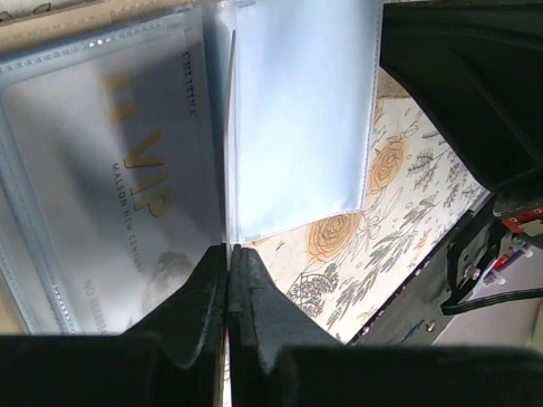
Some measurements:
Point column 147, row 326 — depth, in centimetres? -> 8.3 centimetres.
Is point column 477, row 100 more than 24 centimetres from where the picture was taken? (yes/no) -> No.
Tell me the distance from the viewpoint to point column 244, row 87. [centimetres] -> 15.7 centimetres.
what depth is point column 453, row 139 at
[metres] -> 0.188 metres.
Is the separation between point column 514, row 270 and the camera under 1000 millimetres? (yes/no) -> Yes.
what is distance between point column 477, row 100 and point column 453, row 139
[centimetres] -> 2.1 centimetres.
